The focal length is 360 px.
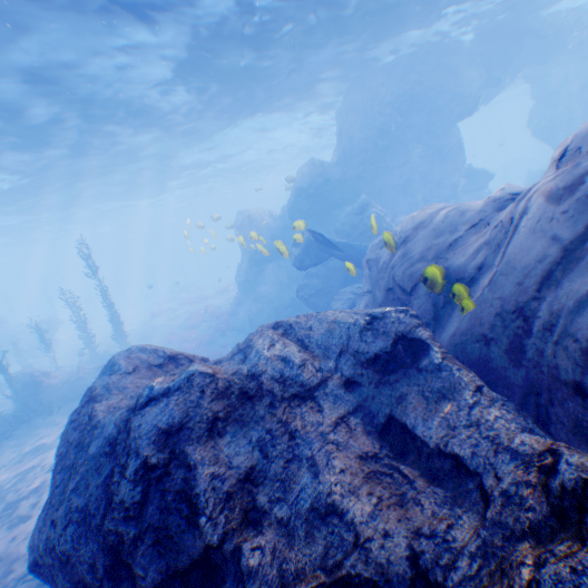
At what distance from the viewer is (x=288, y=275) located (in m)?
24.1

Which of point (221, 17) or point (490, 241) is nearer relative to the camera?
point (490, 241)

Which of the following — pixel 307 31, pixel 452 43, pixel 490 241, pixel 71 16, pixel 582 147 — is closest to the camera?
pixel 582 147

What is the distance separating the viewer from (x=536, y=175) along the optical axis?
3091cm

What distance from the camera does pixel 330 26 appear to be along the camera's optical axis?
16156 mm

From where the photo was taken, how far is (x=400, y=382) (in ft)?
13.3

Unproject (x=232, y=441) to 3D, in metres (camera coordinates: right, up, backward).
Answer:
(-0.58, -1.39, -3.36)

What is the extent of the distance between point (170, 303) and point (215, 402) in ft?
132

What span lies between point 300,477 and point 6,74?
16976mm

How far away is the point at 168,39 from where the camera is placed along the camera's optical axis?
1361cm

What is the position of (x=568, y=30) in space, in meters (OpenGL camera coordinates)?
(17.38, 16.67, -22.62)

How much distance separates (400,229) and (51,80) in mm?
14926

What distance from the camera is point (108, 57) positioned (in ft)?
44.6

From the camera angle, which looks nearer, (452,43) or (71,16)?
(71,16)

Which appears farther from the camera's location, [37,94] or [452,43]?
[452,43]

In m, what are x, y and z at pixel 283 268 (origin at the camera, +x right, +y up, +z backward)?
(-0.72, 1.69, -24.23)

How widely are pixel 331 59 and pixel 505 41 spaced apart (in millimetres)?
11750

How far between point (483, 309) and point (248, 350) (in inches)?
114

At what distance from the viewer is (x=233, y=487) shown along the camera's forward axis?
3036mm

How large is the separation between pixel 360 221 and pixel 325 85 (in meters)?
11.0

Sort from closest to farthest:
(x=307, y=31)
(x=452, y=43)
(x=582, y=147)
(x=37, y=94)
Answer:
(x=582, y=147), (x=37, y=94), (x=307, y=31), (x=452, y=43)

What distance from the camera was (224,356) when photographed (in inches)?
186

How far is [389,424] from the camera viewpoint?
3.75 metres
